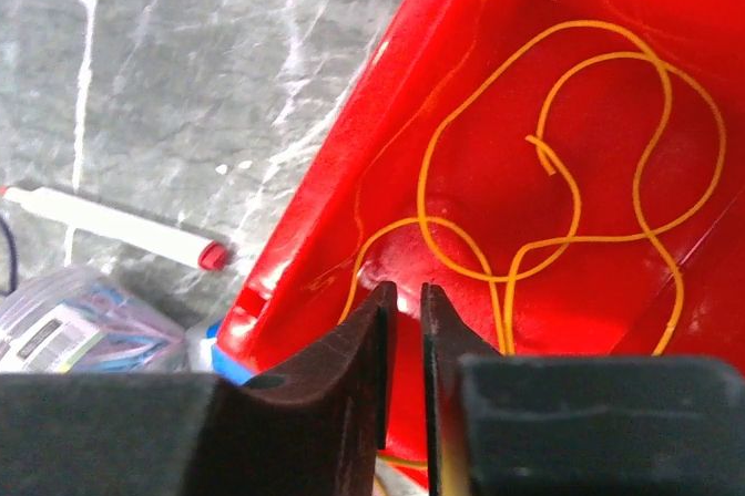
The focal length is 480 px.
| tool tip to the barcode near (64,342) (inches) | 5 |
| L/R of the marker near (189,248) w.r.t. gripper | left |
